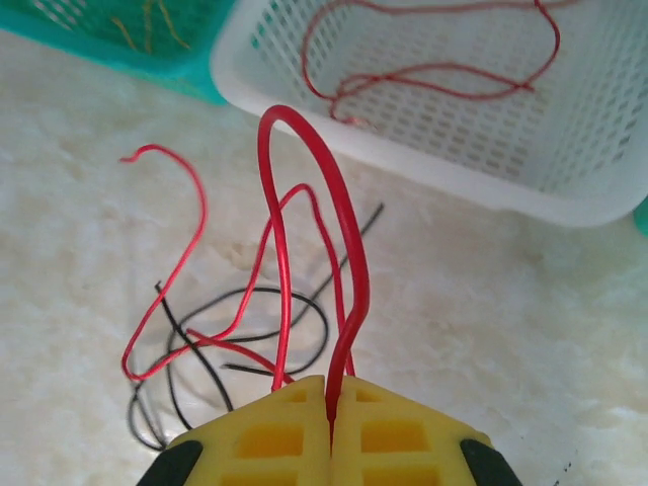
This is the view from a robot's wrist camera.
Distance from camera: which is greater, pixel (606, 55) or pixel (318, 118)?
Pixel (606, 55)
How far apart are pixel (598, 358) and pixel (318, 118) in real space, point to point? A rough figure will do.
252 millimetres
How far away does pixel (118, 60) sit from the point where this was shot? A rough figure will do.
268 millimetres
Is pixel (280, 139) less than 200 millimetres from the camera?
No
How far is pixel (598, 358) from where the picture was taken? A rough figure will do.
276 millimetres
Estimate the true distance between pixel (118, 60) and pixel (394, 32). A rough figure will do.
228 millimetres
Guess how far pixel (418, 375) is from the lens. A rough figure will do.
292 millimetres
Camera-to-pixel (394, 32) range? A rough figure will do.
352 millimetres
